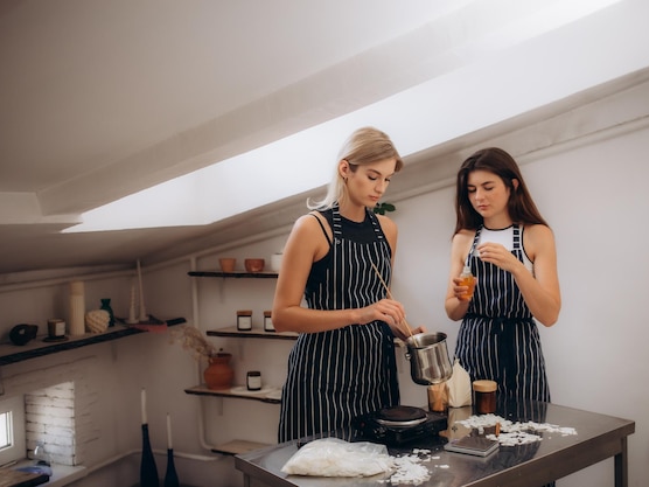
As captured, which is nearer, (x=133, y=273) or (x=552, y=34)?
(x=552, y=34)

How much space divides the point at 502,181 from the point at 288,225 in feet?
5.58

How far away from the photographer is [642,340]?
3.05m

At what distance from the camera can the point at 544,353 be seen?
332 centimetres

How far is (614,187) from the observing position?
309 centimetres

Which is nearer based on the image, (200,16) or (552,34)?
(200,16)

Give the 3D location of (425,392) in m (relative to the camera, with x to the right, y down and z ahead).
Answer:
(0.58, 0.86, 3.75)

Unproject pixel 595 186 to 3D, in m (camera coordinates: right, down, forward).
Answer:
(1.31, -0.28, 3.15)

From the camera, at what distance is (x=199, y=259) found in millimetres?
4574

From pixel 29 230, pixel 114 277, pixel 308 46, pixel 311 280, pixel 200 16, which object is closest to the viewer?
pixel 200 16

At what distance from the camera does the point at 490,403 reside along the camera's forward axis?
7.34ft

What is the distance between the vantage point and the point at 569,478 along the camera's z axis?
3.31 metres

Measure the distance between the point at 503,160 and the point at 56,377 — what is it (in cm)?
304

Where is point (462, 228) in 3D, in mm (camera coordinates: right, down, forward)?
(619, -68, 2914)

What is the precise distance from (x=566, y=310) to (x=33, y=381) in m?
3.10

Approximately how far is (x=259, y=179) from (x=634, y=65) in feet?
6.76

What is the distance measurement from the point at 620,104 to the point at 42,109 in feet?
8.04

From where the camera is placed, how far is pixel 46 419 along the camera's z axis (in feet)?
14.0

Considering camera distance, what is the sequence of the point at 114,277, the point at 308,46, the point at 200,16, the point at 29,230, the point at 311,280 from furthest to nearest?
the point at 114,277 > the point at 29,230 > the point at 311,280 > the point at 308,46 > the point at 200,16

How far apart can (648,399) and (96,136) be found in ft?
8.80

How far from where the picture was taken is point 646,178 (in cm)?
301

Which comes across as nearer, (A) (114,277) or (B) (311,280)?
(B) (311,280)

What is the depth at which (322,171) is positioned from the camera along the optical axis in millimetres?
3645
